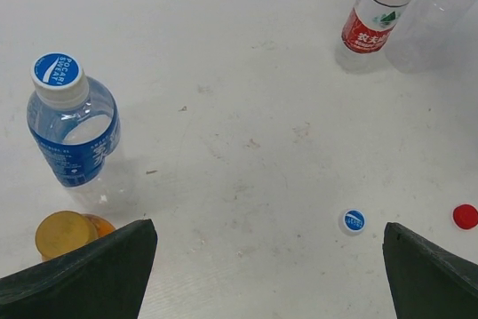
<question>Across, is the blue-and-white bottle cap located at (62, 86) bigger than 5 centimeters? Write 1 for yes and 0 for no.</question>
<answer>0</answer>
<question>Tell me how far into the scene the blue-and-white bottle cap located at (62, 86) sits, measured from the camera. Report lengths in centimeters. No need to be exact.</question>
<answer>23 centimeters, roughly.</answer>
